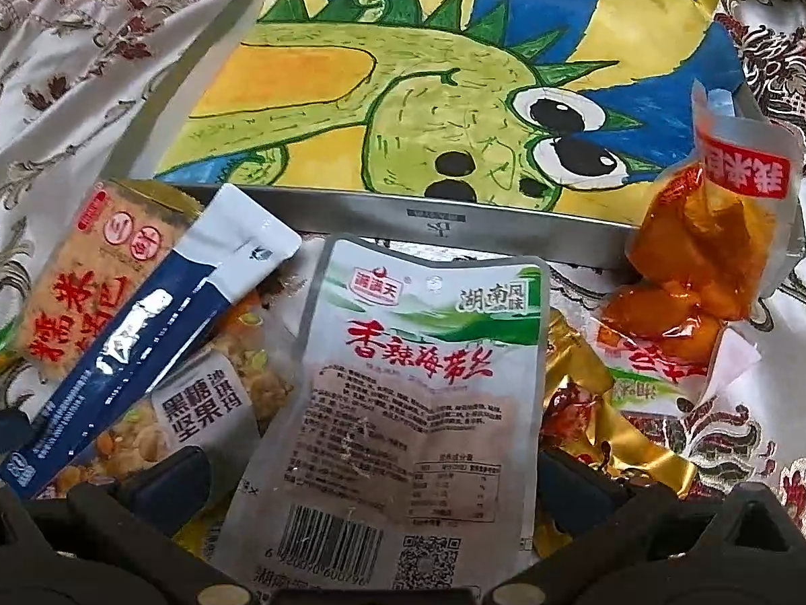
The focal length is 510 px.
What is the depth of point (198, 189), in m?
0.220
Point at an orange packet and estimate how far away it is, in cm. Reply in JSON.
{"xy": [697, 245], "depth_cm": 14.8}
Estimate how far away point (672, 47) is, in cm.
26.8
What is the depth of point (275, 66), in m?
0.316
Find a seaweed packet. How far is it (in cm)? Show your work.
Location: (408, 393)
Opposite edges: (279, 411), (538, 427)
Size in the image = √((538 - 279)² + (427 - 411)²) = 259 px
Physical size ≈ 8.8 cm
Depth = focal length × physical size / size in the image = 510 × 8.8 / 259 = 17.3 cm
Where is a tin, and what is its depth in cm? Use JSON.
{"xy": [434, 215], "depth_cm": 20.4}
